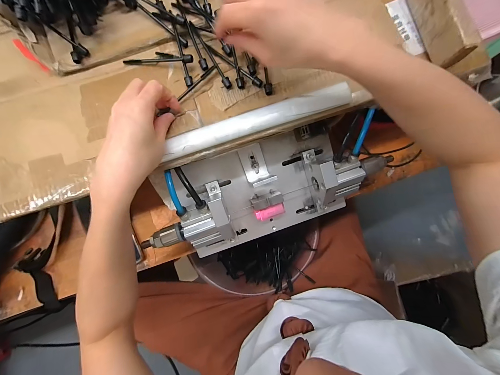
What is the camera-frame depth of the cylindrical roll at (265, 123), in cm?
27.3
